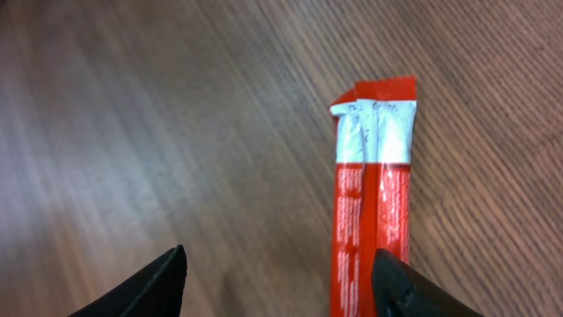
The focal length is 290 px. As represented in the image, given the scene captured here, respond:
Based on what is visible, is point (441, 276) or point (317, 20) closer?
point (441, 276)

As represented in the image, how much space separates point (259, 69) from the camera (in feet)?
0.439

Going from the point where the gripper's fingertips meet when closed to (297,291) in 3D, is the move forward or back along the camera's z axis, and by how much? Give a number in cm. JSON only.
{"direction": "forward", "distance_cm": 2.5}

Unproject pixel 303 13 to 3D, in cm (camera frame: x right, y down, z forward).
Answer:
(1.1, -6.7, 13.2)

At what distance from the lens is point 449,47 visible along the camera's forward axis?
11.7 cm

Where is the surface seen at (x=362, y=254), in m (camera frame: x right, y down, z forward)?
(0.031, 0.036, 0.106)

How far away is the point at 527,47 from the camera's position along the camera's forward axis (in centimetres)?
11.1

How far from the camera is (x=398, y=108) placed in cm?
10.9

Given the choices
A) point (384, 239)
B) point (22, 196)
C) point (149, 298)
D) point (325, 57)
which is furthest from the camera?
point (22, 196)

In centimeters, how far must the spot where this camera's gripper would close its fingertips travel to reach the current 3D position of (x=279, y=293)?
3.5

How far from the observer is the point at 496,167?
0.358ft

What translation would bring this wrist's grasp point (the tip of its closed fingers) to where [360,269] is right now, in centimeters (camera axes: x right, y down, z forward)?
(3.0, 0.6, 1.0)

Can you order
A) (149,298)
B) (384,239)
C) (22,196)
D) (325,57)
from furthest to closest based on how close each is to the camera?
(22,196) → (325,57) → (384,239) → (149,298)

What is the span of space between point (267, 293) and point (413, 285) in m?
0.072

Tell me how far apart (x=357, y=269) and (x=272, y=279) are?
0.125ft

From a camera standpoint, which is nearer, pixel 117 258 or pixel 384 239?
pixel 384 239

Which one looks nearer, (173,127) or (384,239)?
(384,239)

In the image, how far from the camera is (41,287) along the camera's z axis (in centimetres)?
14.7

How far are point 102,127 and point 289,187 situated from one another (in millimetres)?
104

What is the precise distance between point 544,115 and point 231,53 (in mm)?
132

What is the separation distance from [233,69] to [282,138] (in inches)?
1.66

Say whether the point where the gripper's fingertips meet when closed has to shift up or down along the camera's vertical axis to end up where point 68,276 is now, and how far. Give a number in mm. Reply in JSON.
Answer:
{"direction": "down", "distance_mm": 26}

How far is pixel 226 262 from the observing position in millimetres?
127

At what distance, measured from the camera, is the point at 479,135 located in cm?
11.2

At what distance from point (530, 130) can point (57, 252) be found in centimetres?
22.4

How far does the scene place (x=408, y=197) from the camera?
0.343ft

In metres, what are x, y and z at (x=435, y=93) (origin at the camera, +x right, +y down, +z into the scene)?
(0.065, -0.026, 0.117)
